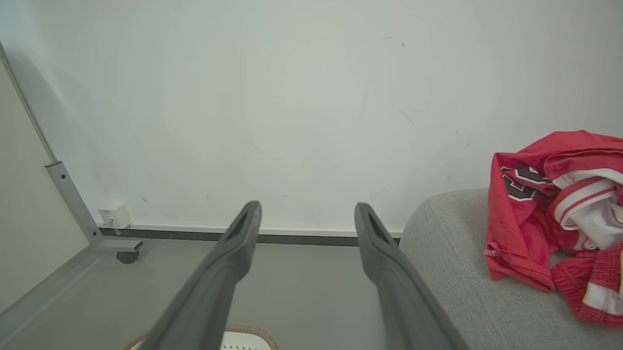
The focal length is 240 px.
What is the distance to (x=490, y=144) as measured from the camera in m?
0.589

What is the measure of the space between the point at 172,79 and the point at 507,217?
2.579 feet

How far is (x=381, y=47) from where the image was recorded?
530 millimetres

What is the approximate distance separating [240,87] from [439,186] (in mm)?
605

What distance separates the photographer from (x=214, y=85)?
0.630m

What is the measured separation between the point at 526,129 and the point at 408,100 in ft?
0.983

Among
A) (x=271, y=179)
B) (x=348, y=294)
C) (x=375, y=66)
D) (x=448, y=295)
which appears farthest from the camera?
(x=271, y=179)

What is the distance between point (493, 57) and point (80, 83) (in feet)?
3.662

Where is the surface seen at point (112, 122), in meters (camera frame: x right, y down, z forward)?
(-0.627, -0.225, 0.731)

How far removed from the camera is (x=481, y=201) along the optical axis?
374mm

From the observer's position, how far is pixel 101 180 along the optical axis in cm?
85.1

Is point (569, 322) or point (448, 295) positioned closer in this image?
point (569, 322)

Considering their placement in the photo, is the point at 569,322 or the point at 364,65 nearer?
the point at 569,322

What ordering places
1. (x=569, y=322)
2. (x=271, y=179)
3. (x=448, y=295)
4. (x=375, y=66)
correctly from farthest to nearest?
1. (x=271, y=179)
2. (x=375, y=66)
3. (x=448, y=295)
4. (x=569, y=322)

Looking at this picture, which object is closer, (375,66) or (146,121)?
(375,66)

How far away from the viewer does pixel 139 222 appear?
3.018 ft

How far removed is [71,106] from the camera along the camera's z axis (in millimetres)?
727

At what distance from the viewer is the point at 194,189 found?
80.3cm

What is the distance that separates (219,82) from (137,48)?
24.0cm

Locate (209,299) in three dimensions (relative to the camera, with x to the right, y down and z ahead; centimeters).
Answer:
(-2.8, 2.9, 6.5)

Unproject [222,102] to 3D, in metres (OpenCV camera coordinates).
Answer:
(-0.241, -0.250, 0.648)

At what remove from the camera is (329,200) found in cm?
74.0

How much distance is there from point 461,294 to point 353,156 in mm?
452
